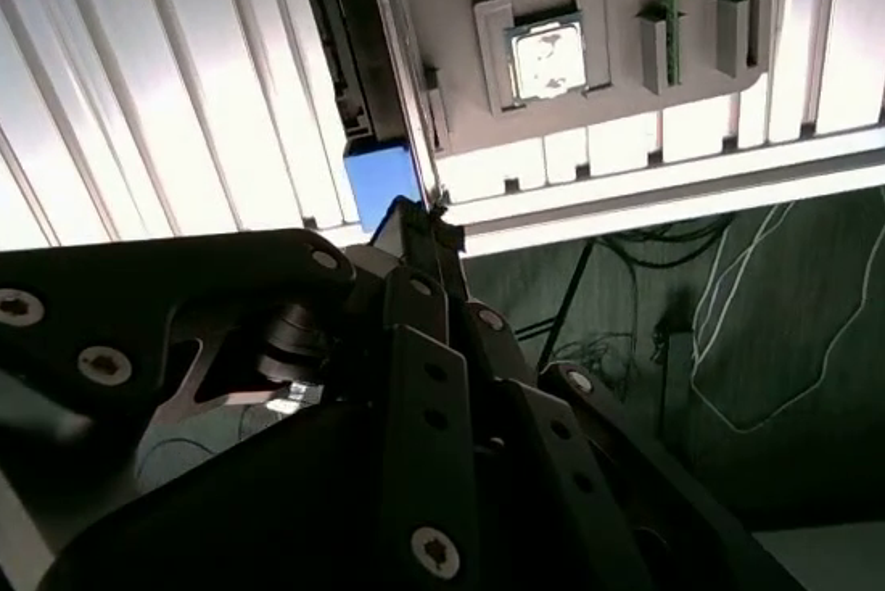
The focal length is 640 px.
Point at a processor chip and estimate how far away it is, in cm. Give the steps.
Pixel: (546, 49)
Edges: (543, 23), (552, 97)
Size in the image = √((552 − 543)² + (97 − 23)²) = 75 px
True size ≈ 3.5 cm
Depth = focal length × true size ÷ size in the image = 640 × 3.5 ÷ 75 = 29.9 cm
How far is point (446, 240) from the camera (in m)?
0.160
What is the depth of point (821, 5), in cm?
31.0
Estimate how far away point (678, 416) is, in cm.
153.1
